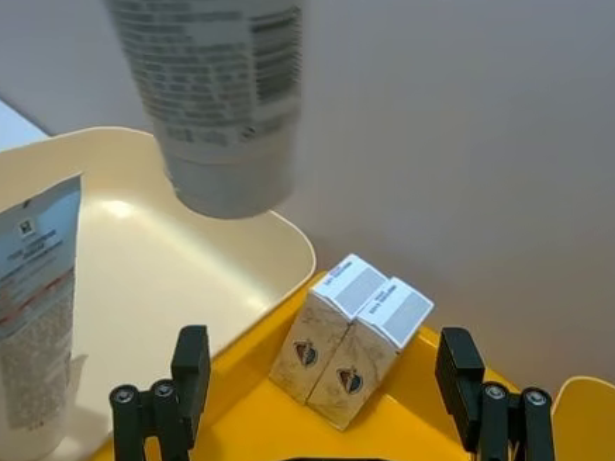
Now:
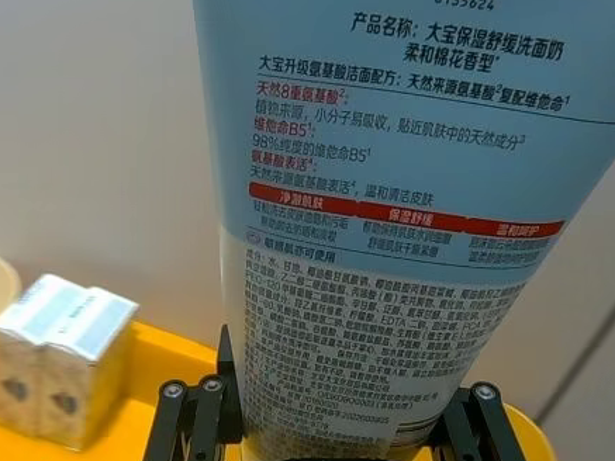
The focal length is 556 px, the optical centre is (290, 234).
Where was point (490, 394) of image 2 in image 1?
on the gripper
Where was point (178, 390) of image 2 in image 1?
on the gripper
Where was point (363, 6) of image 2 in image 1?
out of view
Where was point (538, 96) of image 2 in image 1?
moved
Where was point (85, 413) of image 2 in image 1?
[365, 396]
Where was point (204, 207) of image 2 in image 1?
[541, 224]
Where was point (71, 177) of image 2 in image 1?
[403, 167]
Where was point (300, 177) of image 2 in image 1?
moved
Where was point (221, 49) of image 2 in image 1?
moved
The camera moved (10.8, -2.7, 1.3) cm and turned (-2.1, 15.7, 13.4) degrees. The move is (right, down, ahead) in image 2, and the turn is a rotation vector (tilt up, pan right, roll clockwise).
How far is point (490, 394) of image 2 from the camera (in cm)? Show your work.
Match in image 1: it moves with the camera, so can't triangulate
Depth ~ 14.8 cm
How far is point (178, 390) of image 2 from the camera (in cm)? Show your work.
Match in image 1: it moves with the camera, so can't triangulate
Depth ~ 14.9 cm
